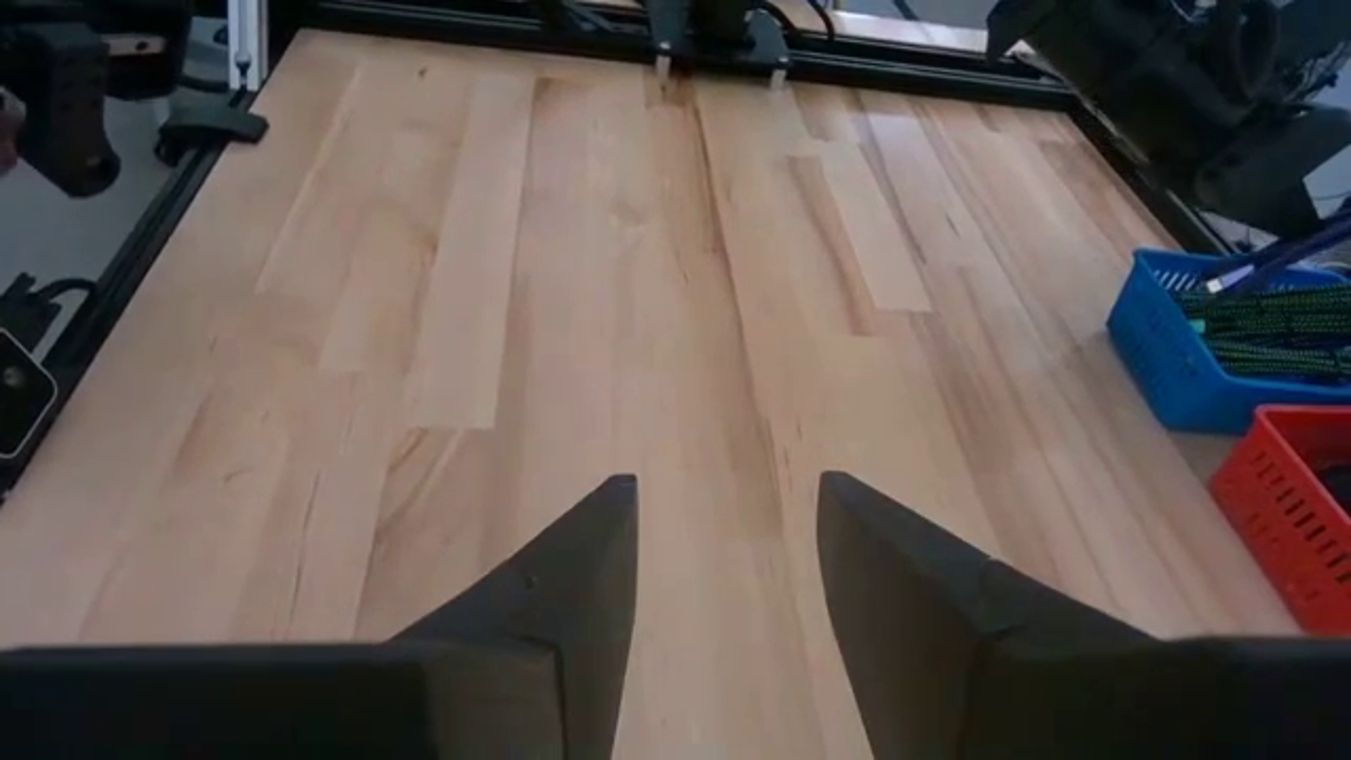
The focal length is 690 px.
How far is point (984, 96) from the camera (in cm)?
66.6
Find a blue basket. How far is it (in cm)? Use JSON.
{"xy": [1204, 400], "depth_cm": 38.0}
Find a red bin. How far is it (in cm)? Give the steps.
Position in the image: (1282, 509)
Opposite edges: (1280, 406), (1280, 594)
Apparent size = 594 - 406 = 188 px
Physical size ≈ 9.5 cm
Depth = focal length · physical size / apparent size = 690 · 9.5 / 188 = 34.9 cm
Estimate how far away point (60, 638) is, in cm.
25.2
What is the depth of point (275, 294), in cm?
37.5
